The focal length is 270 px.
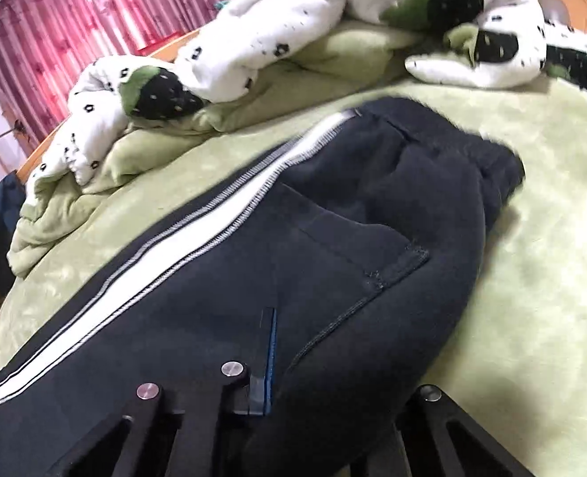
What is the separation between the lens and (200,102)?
1.427 ft

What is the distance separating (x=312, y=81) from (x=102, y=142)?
43.1 centimetres

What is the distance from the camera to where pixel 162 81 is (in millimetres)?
407

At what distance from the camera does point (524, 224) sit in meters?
0.137

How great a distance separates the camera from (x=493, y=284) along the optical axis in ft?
0.404

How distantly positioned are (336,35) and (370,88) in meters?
0.110

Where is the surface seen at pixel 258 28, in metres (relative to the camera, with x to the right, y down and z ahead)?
(-0.049, -0.303, 0.307)

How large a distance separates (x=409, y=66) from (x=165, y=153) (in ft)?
1.523

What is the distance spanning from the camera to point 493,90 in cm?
28.6

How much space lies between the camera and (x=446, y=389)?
0.321 ft

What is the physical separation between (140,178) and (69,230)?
9.26 inches

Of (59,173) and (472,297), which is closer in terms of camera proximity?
(472,297)

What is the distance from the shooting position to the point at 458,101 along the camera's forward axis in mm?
287

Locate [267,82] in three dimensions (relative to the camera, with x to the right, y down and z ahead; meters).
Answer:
(-0.044, -0.266, 0.412)

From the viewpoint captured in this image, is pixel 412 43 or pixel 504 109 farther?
pixel 412 43

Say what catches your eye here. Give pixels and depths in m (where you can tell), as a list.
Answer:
- pants (328, 264)
- white spotted quilt (328, 15): 0.321 m

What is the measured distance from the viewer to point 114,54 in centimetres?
133.3

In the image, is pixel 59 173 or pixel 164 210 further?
pixel 59 173
